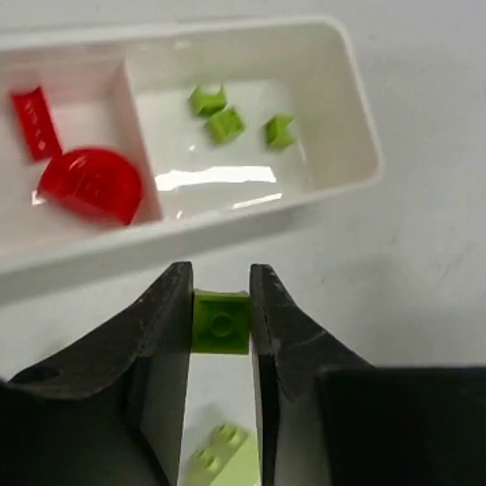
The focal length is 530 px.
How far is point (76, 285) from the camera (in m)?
0.276
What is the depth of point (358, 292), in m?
0.339
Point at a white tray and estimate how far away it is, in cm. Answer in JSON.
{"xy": [119, 86], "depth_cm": 27.9}
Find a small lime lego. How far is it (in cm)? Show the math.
Pixel: (222, 315)
Opposite edges: (220, 353), (222, 293)
Apparent span = sqrt((222 - 220)**2 + (353 - 293)**2) = 60 px
Physical span ~ 1.6 cm
Distance = focal length * physical span / apparent span = 530 * 1.6 / 60 = 14.1 cm
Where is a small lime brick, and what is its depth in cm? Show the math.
Pixel: (225, 127)
Opposite edges: (209, 134), (241, 118)
Apparent span = sqrt((241 - 209)**2 + (134 - 118)**2) = 36 px
Physical span ~ 2.1 cm
Distance = focal length * physical span / apparent span = 530 * 2.1 / 36 = 30.9 cm
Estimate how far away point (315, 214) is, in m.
0.337
